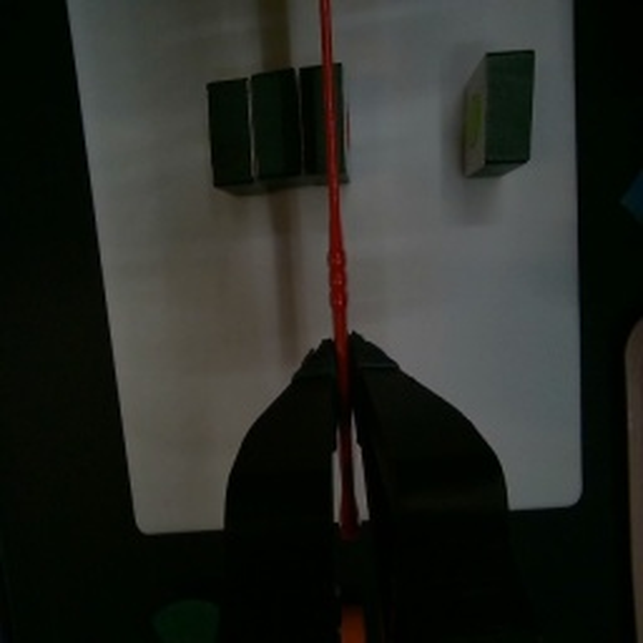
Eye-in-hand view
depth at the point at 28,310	24 cm
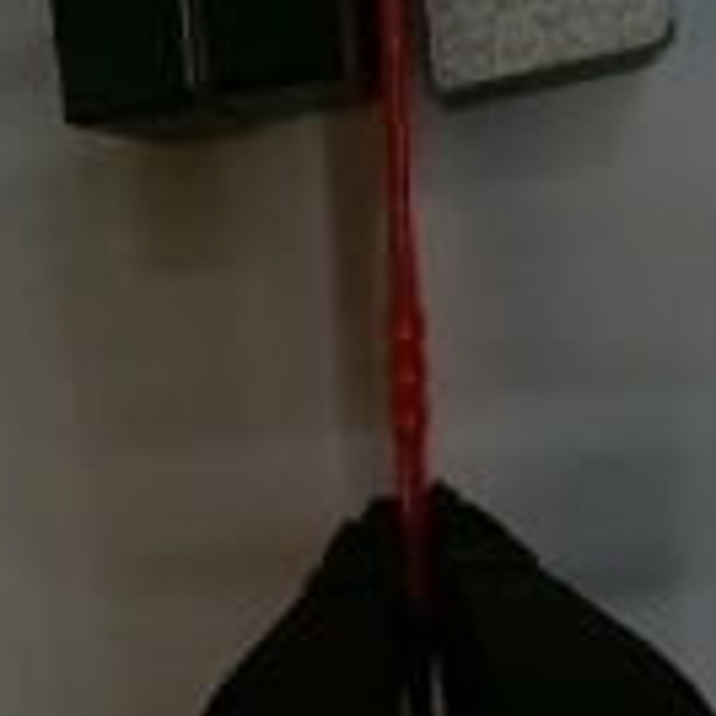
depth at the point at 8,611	18 cm
